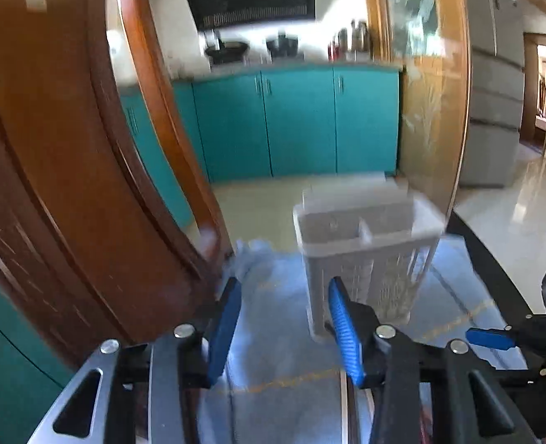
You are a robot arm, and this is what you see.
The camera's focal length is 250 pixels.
1. Compute the depth difference, the surface at (485, 105) minus the surface at (396, 295). Say it as you would aloud.
Eighty-three centimetres.
2. How far does the surface at (427, 282) sit from the surface at (441, 45)? Say it as you would aloud.
One hundred eighteen centimetres.
3. Estimate the distance that separates the surface at (396, 295) and the surface at (485, 105). Say it as you would aloud.
One hundred seventy-four centimetres.
4. Along the viewing direction, how far away is the surface at (427, 282)? Say it as you would aloud.
Thirty-four centimetres.
5. How much is the distance from the surface at (458, 316) to the surface at (447, 304)? Say it as you would aloud.
Three centimetres.
6. Quick one: depth of the surface at (441, 45)? Say it as you would aloud.
Seventy-nine centimetres.
7. Is the distance from the camera to the surface at (458, 316) smaller than the distance from the camera to the surface at (442, 70)? Yes or no?
Yes.
8. Find the depth of the surface at (447, 304). Say it as you would aloud.
Thirty centimetres.
